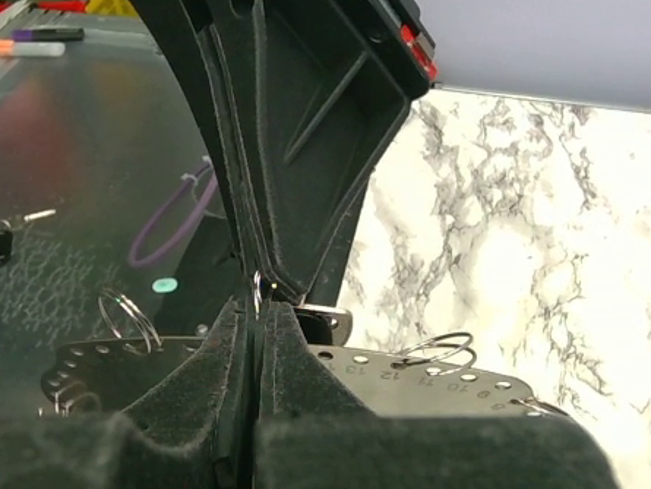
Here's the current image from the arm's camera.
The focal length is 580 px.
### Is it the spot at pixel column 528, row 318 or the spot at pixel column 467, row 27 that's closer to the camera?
The spot at pixel column 528, row 318 is closest.

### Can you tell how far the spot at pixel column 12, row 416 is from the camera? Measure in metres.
0.448 meters or so.

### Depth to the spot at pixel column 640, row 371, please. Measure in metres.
Close to 0.477 meters.

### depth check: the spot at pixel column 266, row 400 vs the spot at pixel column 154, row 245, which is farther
That would be the spot at pixel column 154, row 245.

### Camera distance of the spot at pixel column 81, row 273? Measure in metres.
The camera is 0.544 meters from the spot at pixel column 81, row 273.

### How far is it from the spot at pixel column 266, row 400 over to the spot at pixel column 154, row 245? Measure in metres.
They're about 0.512 meters apart.

